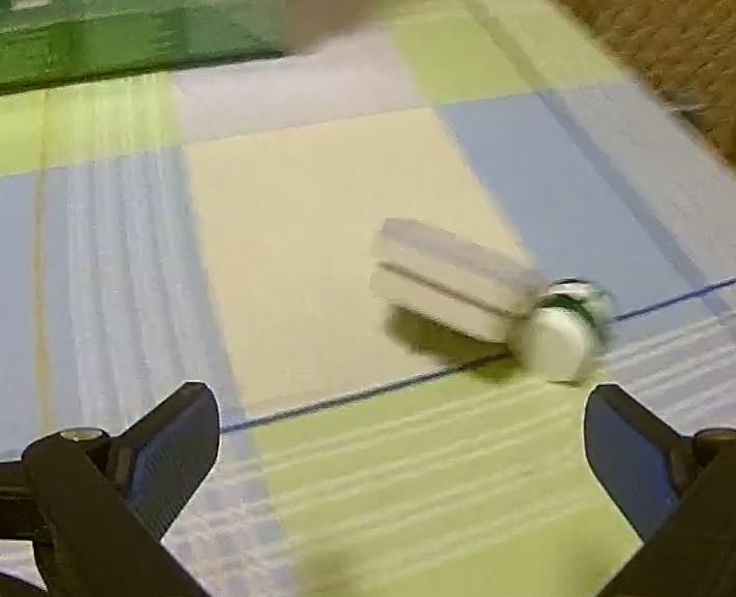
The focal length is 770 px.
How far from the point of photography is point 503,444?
29.2cm

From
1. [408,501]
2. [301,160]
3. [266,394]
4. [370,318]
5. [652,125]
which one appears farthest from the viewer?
[652,125]

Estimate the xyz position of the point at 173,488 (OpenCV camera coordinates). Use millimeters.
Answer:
(-31, 31, 119)

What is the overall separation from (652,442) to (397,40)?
423 millimetres

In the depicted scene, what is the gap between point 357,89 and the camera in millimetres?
443

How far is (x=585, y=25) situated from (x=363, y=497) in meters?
0.586

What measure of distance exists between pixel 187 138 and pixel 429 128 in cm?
13.3

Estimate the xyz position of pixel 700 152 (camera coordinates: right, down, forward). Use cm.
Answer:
(20.0, -8.5, 43.0)

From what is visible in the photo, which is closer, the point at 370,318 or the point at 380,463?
the point at 380,463

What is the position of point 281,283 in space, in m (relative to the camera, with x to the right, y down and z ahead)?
(-0.038, -0.006, 0.339)

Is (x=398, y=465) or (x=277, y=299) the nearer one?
(x=398, y=465)

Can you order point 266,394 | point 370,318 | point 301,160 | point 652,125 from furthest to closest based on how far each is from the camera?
point 652,125, point 301,160, point 370,318, point 266,394

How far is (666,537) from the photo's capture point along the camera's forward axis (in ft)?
0.247

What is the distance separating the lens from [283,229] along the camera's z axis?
36.1cm

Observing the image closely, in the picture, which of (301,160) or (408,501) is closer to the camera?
(408,501)

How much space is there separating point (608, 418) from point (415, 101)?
13.38 inches

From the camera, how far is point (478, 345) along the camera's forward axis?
32.3cm

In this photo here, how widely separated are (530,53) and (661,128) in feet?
0.344

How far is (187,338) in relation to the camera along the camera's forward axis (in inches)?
12.37

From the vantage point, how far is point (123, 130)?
40.2 centimetres

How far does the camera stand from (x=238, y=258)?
13.67 inches

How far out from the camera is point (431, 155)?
40.7 cm

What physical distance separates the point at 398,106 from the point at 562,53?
0.139m
